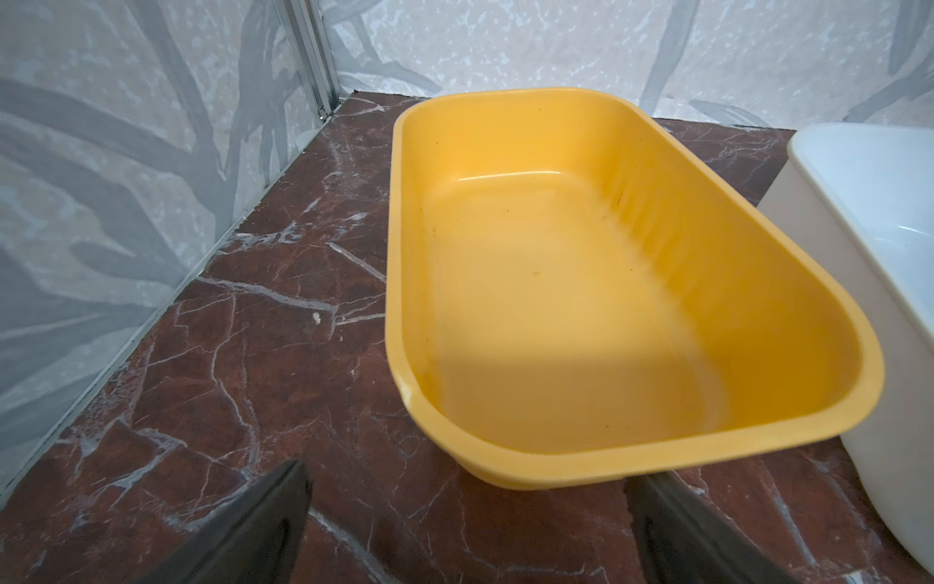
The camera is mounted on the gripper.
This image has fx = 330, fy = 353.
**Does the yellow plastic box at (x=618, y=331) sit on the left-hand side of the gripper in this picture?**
no

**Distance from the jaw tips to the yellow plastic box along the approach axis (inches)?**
approximately 3.9 in

